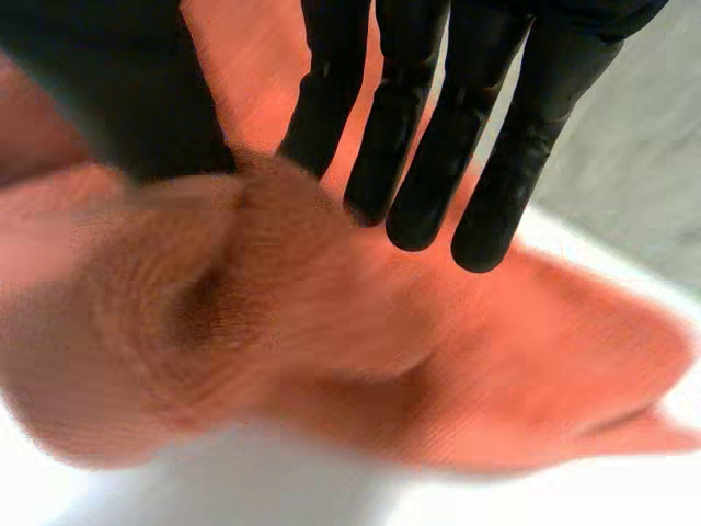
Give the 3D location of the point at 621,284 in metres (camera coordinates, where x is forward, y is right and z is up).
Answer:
(0.445, 0.286, -0.026)

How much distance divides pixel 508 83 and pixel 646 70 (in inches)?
7.02

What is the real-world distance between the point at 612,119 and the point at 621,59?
79mm

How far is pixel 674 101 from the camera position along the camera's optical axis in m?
0.556

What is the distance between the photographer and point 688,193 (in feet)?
1.847

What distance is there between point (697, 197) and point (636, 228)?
76 millimetres

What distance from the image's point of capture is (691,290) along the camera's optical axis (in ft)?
1.889

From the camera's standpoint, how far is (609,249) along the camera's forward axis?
1.933 ft

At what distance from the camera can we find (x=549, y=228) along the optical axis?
545mm

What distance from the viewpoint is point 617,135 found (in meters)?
0.600

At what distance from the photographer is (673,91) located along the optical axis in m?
0.556

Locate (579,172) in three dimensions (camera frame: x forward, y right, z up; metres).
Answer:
(0.635, 0.346, 0.129)

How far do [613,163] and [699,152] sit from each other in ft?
0.309

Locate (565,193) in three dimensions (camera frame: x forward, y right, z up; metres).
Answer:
(0.651, 0.332, 0.100)

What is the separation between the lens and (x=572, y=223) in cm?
65.0

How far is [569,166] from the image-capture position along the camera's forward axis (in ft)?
2.106
